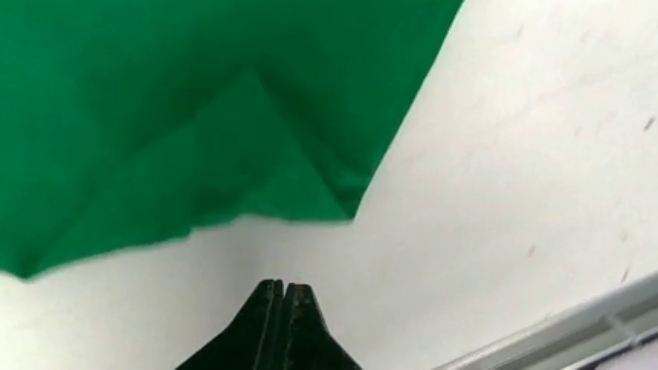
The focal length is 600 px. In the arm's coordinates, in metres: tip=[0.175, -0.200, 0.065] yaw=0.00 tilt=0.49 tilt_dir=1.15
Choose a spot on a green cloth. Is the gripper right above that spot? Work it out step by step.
Green cloth: pixel (96, 54)
Going straight down, the gripper lands at: (259, 217)
Error right in the image ~ -0.043 m
Error up in the image ~ 0.053 m
Image right, in the arm's axes = (cos(yaw), sin(yaw)) = (cos(0.00), sin(0.00)) = (1.000, 0.000)
Image up, in the arm's axes = (-sin(yaw), cos(yaw)) = (0.000, 1.000)
Move = error right * image right + error up * image up = -0.043 * (1.000, 0.000) + 0.053 * (0.000, 1.000) = (-0.043, 0.053) m
Goal = tip + move = (0.175, -0.200) + (-0.043, 0.053) = (0.132, -0.147) m
Length of the move = sqrt((-0.043)**2 + 0.053**2) = 0.068 m
Lined up (within 0.02 m)? 0.068 >= 0.02, so no
